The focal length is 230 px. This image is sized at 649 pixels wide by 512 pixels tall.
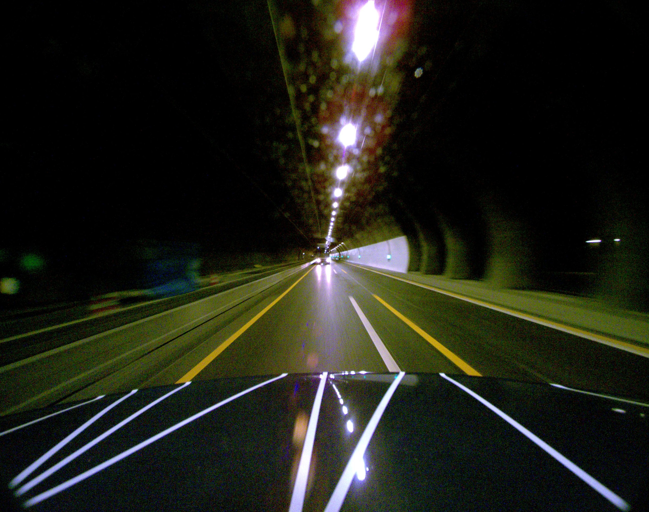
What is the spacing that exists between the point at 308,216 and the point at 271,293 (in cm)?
1770

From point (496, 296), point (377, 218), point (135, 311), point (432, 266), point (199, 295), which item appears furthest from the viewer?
point (377, 218)

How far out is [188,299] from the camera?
952 cm

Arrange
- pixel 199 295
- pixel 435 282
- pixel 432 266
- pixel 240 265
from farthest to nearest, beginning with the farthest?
pixel 240 265
pixel 432 266
pixel 435 282
pixel 199 295

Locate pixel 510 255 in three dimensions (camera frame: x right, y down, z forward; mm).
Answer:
(6541, -93, 8062)

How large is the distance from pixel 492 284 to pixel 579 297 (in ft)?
7.35

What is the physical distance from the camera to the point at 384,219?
66.0 feet

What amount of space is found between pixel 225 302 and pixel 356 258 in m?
42.3

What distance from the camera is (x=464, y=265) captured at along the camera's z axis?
11.7 meters

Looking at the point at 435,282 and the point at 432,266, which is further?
the point at 432,266

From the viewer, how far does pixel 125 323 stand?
20.0 ft

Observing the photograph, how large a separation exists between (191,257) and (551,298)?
1416 cm

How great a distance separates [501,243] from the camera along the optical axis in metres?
8.37

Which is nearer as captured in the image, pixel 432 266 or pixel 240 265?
pixel 432 266

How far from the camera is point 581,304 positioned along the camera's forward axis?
6.31m

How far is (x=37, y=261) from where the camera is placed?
26.1ft

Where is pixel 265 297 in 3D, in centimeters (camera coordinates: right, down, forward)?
(-251, 161, 947)

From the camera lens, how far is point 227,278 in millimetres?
18780

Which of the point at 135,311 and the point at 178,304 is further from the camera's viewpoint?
the point at 178,304

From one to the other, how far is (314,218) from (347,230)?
44.6ft

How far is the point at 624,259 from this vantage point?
4.97m

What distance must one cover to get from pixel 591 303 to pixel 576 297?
376mm

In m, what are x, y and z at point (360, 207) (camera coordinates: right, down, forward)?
(3.37, -5.01, 22.41)
